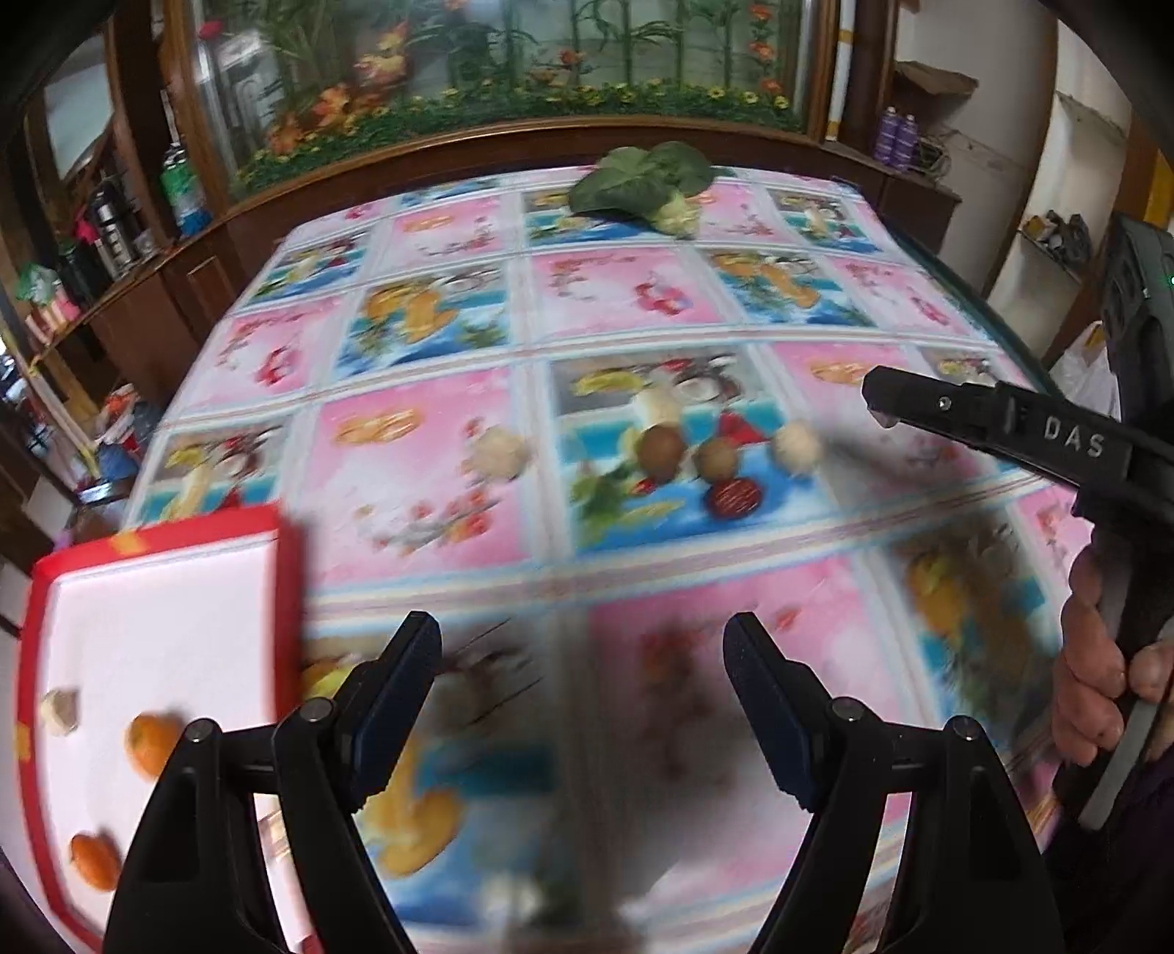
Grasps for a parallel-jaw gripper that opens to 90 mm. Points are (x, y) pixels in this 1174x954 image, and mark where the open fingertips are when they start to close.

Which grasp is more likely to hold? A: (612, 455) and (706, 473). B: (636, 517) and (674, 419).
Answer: B

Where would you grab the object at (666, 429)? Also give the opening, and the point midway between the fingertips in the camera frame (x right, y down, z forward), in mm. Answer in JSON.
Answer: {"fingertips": [[655, 420], [662, 516]], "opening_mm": 56, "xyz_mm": [35, -15, 208]}

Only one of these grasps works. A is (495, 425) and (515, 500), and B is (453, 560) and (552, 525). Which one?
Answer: A

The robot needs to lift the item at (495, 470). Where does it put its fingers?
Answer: [[458, 473], [548, 449]]

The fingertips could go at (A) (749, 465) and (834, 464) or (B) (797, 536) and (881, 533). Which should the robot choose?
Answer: A

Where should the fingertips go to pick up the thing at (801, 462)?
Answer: [[751, 434], [831, 481]]

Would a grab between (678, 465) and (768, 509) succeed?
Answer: No

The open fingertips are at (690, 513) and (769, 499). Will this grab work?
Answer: Yes

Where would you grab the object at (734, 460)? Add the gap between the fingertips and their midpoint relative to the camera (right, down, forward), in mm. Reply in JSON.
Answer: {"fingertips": [[691, 429], [762, 555]], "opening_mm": 74, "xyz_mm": [66, -4, 201]}

